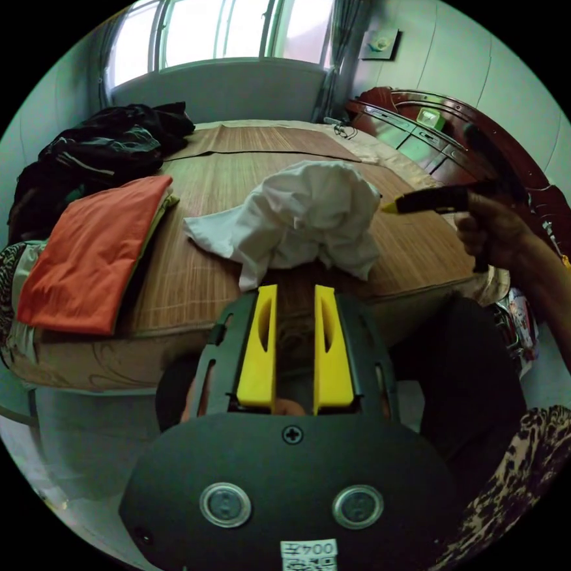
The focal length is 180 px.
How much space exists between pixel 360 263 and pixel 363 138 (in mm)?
1763

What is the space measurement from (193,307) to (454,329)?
706 millimetres

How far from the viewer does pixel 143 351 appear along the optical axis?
30.2cm

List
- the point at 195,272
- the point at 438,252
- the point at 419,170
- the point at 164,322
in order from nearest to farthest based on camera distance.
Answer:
the point at 164,322
the point at 195,272
the point at 438,252
the point at 419,170

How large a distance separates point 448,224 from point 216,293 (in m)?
1.152

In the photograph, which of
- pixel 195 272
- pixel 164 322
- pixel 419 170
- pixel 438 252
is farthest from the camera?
pixel 419 170

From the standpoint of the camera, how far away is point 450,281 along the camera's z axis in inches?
18.93

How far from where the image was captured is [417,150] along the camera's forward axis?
100.3 cm

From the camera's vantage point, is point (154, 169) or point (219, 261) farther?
point (154, 169)

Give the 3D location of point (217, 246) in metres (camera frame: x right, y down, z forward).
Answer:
(-0.163, -0.095, 0.419)

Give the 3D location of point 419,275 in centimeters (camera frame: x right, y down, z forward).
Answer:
(41.2, -3.4, 47.6)

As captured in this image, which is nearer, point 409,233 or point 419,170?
point 409,233

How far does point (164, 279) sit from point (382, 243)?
2.050 feet

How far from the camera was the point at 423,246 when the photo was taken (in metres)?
0.576

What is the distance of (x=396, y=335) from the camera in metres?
0.520

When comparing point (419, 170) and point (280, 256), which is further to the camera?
point (419, 170)

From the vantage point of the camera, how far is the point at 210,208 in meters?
0.539

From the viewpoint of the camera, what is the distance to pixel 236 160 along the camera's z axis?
0.782 meters

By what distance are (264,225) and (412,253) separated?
1.684ft

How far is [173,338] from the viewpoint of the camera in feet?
1.018

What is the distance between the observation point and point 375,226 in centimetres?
58.4

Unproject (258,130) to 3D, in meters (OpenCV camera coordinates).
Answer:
(-0.236, -1.292, 1.214)

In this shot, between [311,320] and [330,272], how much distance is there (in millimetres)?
135
